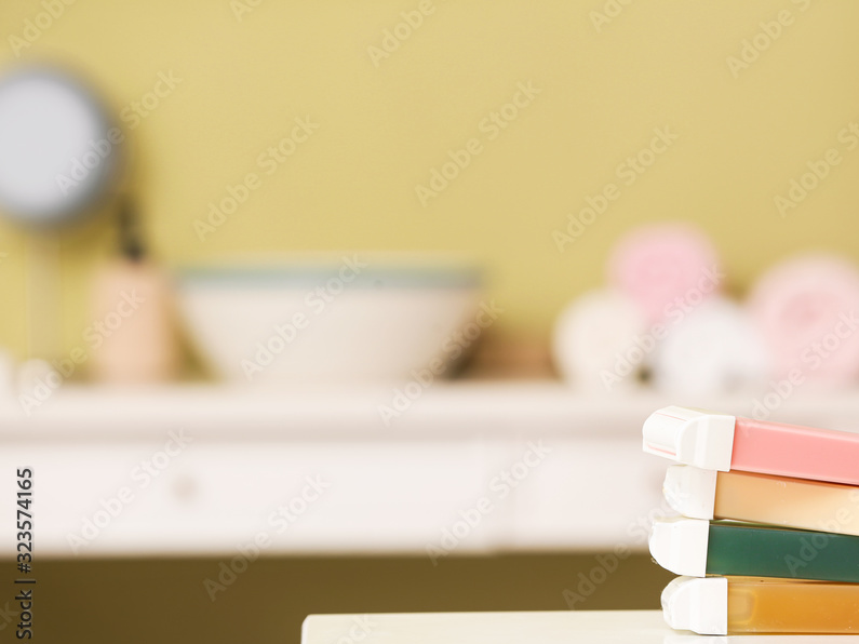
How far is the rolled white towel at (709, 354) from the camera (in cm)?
209.6
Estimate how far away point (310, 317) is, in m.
2.055
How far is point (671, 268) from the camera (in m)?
2.290
